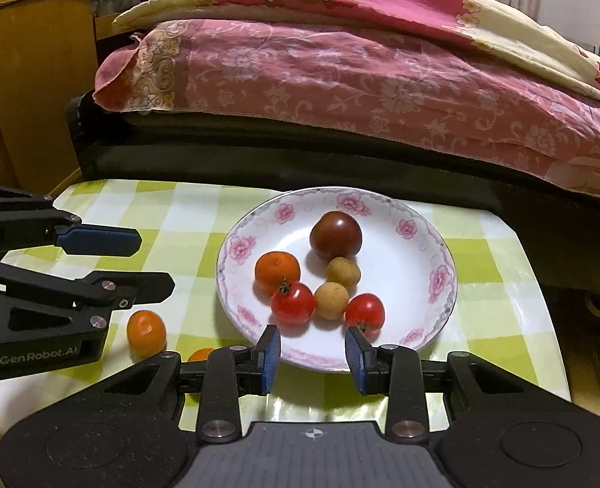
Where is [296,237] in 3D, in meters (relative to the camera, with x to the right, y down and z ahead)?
(-0.003, -0.006, 0.290)

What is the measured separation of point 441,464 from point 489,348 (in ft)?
0.70

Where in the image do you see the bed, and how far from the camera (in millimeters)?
[358,78], 277 millimeters

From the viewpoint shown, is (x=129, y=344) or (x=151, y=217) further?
(x=151, y=217)

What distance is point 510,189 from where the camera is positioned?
11.67 inches

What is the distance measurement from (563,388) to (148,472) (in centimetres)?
27.8

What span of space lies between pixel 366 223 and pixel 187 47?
274 mm

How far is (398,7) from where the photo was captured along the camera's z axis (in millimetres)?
289

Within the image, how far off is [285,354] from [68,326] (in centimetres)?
12.2

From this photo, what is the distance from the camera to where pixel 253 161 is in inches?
13.26

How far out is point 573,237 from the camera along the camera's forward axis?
12.17 inches

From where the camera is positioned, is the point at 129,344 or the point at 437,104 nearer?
the point at 129,344

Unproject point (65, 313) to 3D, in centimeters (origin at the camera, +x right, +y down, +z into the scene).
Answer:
(-9.3, 2.6, 10.1)

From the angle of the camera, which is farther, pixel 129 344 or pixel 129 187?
pixel 129 187

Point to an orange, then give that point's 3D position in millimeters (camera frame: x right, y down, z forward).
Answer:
(278, 272), at (-16, 20, 231)

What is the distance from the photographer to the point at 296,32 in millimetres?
280

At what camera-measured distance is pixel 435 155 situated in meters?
0.31

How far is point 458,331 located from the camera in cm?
22.5

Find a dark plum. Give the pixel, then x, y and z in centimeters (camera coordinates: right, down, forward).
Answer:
(336, 235), at (2.8, -0.6, 25.0)

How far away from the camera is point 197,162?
347 mm

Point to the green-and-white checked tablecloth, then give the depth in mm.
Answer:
(183,209), 328 mm
